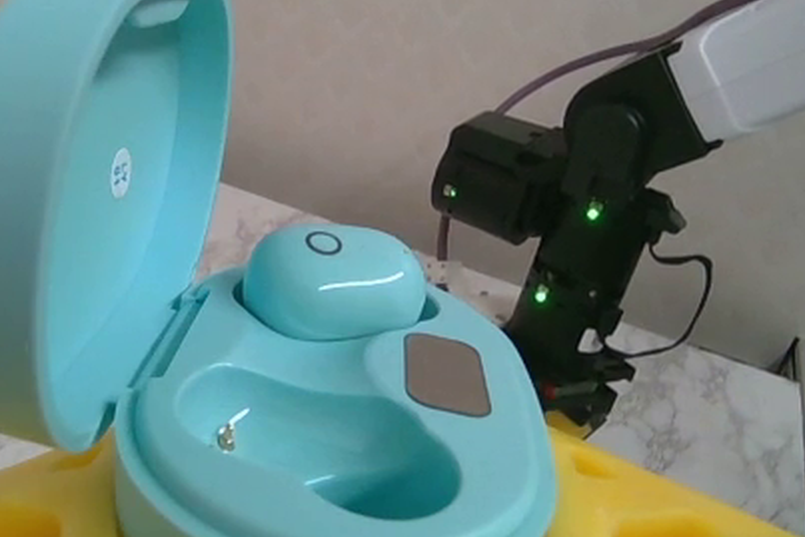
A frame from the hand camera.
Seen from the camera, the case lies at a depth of 79 millimetres.
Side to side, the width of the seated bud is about 22 millimetres.
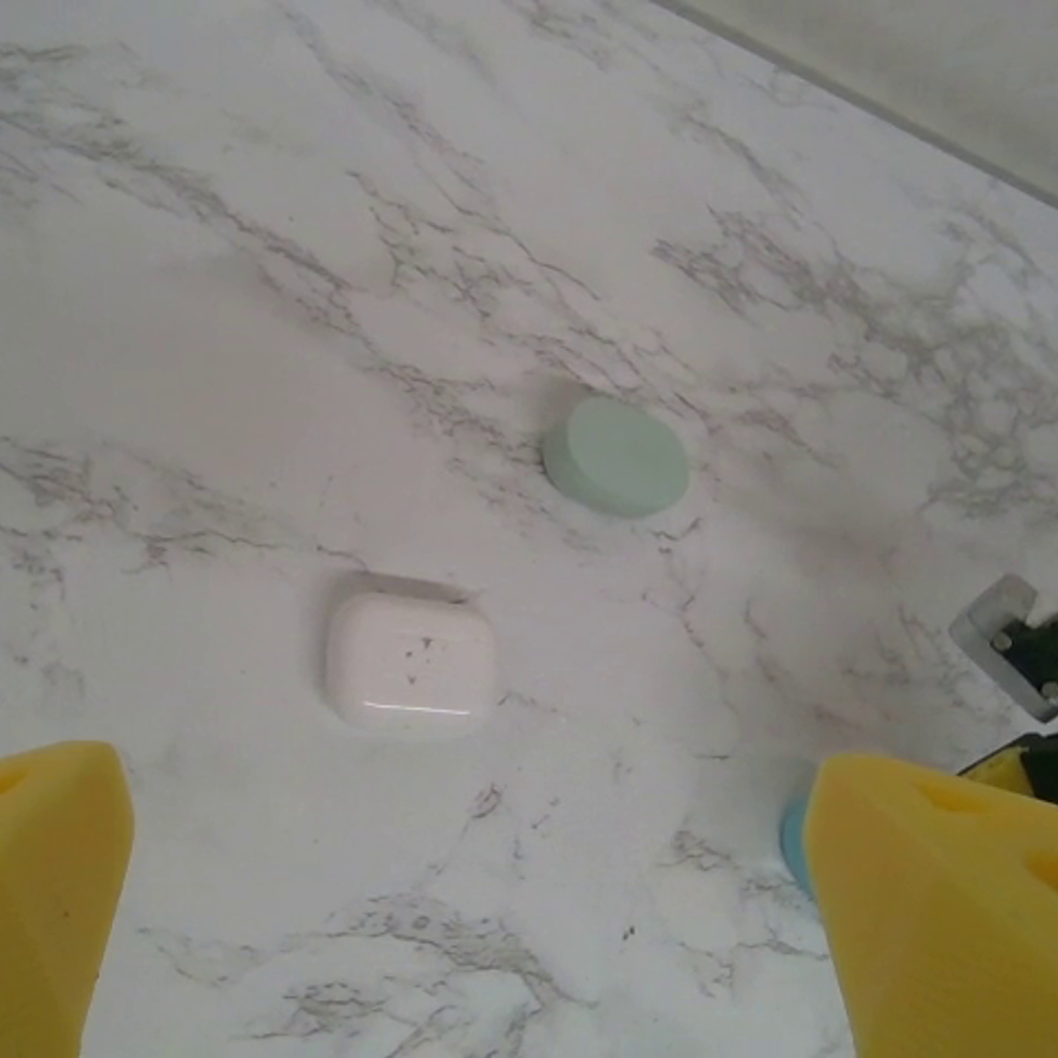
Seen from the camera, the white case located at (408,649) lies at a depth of 280 millimetres.
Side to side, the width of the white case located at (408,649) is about 58 millimetres.
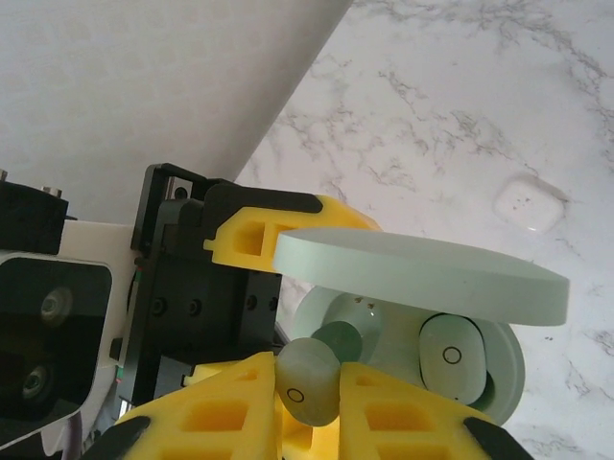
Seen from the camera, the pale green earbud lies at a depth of 82 millimetres.
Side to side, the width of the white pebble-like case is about 40 millimetres.
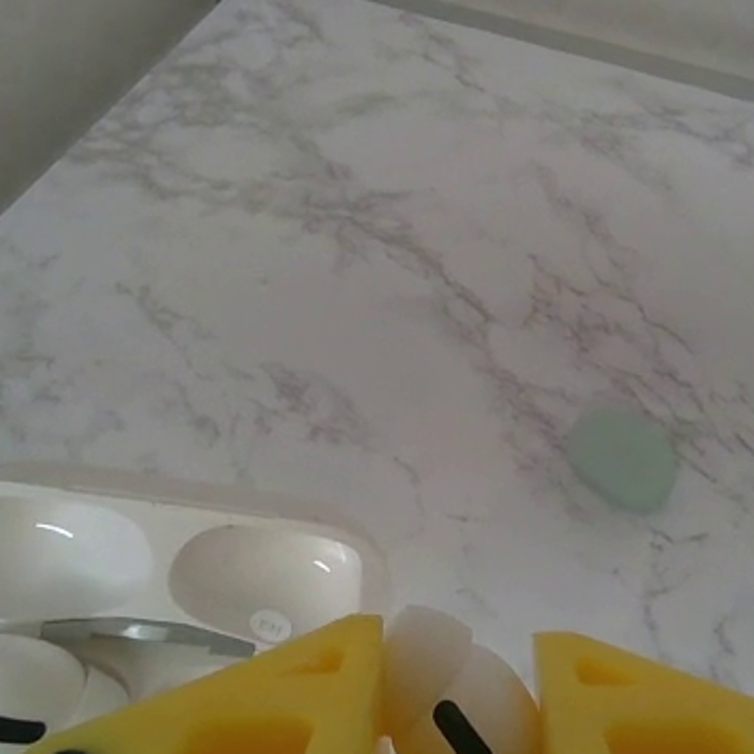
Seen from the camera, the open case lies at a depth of 107 millimetres.
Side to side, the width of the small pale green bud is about 62 millimetres.
